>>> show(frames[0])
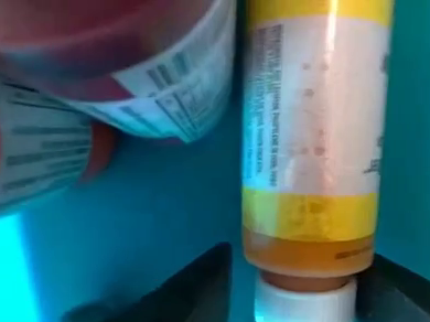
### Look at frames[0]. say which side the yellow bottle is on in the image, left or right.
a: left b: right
b: right

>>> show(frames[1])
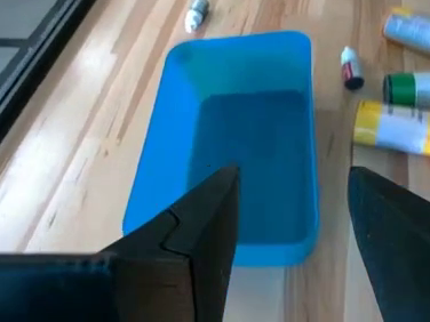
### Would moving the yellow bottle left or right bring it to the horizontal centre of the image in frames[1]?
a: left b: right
a: left

